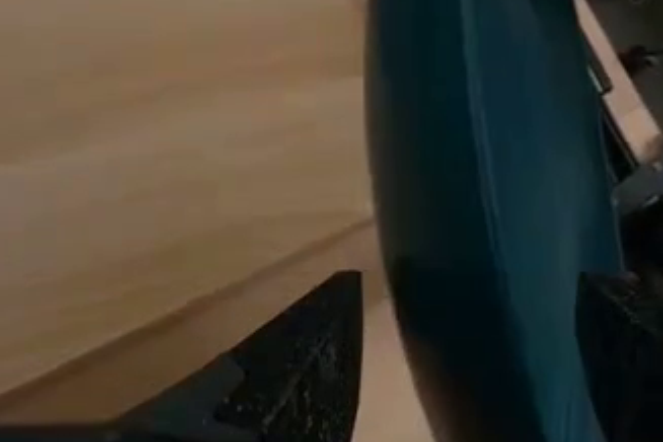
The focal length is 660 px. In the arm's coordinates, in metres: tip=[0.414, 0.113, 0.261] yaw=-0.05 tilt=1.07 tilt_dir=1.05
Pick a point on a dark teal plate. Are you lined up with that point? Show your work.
Dark teal plate: pixel (487, 203)
Going straight down, the gripper lands at: (478, 303)
Offset right in the picture: about -0.007 m
Offset up in the picture: about 0.013 m
Picture right, in the arm's axes = (cos(yaw), sin(yaw)) = (cos(-0.05), sin(-0.05)) = (0.999, -0.050)
Picture up, in the arm's axes = (-sin(yaw), cos(yaw)) = (0.050, 0.999)
Move = offset right * picture right + offset up * picture up = -0.007 * (0.999, -0.050) + 0.013 * (0.050, 0.999) = (-0.006, 0.013) m
New position = tip + move = (0.414, 0.113) + (-0.006, 0.013) = (0.408, 0.126) m
Length of the move = sqrt((-0.006)^2 + 0.013^2) = 0.014 m
Lined up (within 0.02 m)? 0.014 < 0.02, so yes
